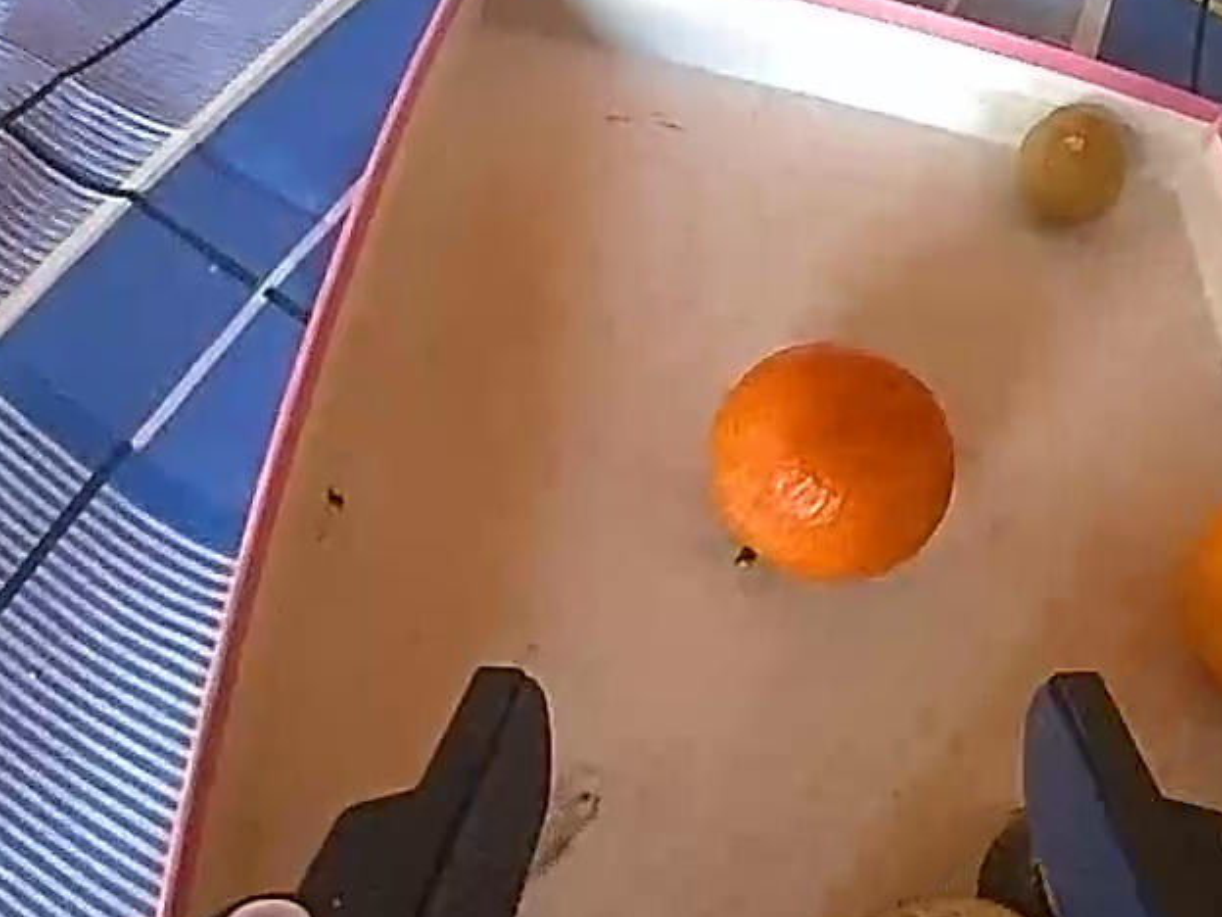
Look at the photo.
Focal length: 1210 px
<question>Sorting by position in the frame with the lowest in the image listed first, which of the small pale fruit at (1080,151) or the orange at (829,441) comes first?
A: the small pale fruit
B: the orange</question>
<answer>B</answer>
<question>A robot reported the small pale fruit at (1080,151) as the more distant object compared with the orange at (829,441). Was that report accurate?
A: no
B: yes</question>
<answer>B</answer>
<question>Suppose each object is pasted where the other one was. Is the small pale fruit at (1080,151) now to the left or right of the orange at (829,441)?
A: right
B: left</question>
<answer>B</answer>
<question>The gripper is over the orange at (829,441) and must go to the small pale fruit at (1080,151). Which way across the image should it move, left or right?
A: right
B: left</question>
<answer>A</answer>
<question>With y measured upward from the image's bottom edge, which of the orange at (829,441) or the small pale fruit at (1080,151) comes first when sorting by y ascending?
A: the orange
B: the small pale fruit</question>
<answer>A</answer>
